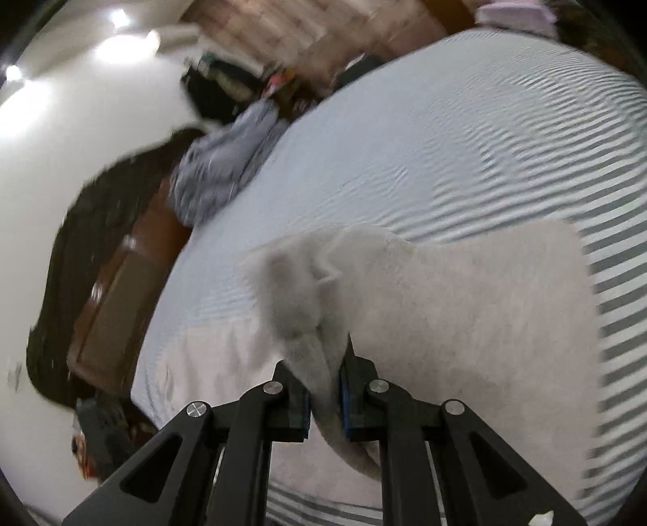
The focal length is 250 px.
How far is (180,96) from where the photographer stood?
1.648 metres

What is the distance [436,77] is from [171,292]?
1.252 metres

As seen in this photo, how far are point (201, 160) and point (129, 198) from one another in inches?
27.51

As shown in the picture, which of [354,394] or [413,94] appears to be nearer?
[354,394]

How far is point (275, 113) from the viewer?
1.359m

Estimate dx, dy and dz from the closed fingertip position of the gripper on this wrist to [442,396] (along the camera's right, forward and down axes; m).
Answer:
(0.076, 0.003, 0.042)

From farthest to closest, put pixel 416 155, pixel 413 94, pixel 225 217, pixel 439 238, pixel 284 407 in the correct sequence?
pixel 225 217 → pixel 413 94 → pixel 416 155 → pixel 439 238 → pixel 284 407

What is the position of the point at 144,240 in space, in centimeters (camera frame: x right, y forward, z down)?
(-103.1, 115.7, -20.0)

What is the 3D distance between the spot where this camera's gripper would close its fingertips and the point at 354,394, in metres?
0.056

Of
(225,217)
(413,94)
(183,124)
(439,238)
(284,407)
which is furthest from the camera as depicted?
(183,124)

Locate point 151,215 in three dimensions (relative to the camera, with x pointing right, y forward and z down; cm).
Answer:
(-104.9, 122.6, -36.3)

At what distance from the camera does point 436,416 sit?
6.4 centimetres

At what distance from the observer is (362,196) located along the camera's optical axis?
362mm

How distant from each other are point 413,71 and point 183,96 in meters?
2.260

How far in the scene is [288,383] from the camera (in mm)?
84

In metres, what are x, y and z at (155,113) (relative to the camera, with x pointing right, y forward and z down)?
(-1.439, 1.427, -1.389)

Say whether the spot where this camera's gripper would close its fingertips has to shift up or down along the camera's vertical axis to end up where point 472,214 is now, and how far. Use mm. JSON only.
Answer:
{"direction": "up", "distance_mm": 100}

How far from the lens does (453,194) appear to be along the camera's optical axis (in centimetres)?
24.7

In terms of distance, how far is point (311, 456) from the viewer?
0.201 metres

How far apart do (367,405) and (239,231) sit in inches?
26.84

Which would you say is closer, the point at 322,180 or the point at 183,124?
the point at 322,180

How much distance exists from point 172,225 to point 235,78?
1.557 meters

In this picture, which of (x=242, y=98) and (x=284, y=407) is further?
(x=242, y=98)

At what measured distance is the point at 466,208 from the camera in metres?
0.227

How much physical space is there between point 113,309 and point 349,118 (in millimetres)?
1359

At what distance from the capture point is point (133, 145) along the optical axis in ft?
4.089

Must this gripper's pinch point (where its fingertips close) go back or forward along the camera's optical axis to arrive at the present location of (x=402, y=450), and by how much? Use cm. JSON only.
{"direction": "back", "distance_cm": 8.1}
